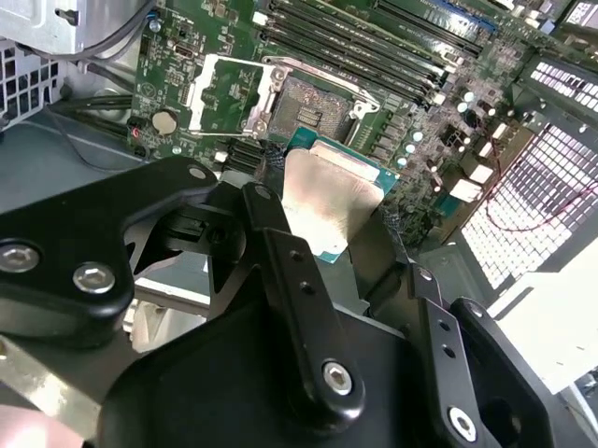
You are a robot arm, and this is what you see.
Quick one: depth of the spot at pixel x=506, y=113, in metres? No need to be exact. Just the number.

0.30

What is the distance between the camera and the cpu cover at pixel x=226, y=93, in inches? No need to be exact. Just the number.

12

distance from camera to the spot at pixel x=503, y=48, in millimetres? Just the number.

280

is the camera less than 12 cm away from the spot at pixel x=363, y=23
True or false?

false

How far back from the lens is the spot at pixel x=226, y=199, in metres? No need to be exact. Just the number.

0.11

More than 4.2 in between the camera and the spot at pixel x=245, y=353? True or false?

false

